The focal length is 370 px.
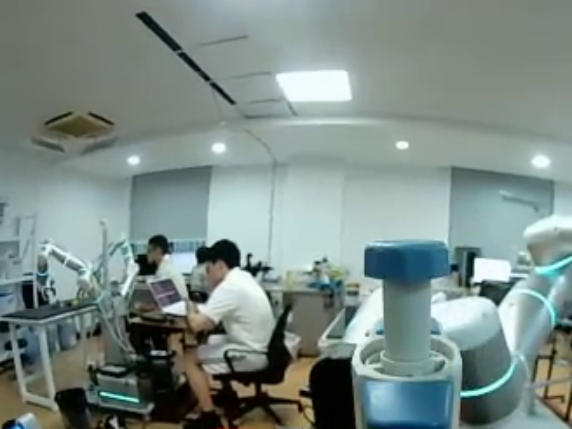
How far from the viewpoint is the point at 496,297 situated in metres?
3.49

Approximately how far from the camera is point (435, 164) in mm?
5129

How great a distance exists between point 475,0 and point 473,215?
13.085ft

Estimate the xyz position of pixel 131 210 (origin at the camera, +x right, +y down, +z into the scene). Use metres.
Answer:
(-2.813, -0.235, 6.329)

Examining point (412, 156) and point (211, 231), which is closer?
point (412, 156)

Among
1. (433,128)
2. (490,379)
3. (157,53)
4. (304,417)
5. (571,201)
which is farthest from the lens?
(571,201)

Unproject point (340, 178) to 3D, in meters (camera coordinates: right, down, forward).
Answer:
(0.749, -0.505, 5.192)

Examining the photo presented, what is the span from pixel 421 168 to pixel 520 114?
2.22m

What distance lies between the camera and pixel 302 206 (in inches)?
206.91

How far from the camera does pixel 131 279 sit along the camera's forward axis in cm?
307.7

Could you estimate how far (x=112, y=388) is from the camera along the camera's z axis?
92.76 inches

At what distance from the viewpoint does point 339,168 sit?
521.3 centimetres

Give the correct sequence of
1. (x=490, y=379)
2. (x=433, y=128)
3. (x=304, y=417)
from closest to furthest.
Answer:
(x=490, y=379) → (x=304, y=417) → (x=433, y=128)

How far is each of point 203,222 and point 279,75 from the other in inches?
136.49

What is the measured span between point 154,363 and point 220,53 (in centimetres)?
233.4

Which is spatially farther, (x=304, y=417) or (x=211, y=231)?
(x=211, y=231)

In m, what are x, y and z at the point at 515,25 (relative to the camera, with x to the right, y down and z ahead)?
(1.264, -1.317, 1.818)

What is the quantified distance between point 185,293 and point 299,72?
6.452 ft

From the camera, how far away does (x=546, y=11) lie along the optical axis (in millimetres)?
1568

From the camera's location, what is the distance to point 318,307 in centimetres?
391.5

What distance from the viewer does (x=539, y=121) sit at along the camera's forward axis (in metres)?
3.10

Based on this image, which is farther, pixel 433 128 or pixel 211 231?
pixel 211 231

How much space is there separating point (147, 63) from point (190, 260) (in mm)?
3607
